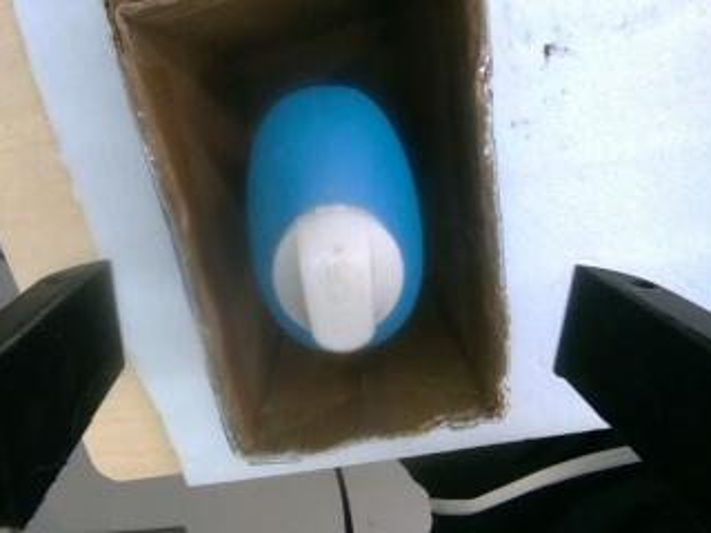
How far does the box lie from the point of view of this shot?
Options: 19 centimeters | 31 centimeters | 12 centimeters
19 centimeters

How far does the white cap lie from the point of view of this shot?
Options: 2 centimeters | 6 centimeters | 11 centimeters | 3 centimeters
11 centimeters

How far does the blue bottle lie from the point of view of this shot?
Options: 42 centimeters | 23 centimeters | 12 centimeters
12 centimeters

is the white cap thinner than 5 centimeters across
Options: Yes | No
Yes

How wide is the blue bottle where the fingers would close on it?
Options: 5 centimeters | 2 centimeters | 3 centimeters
5 centimeters

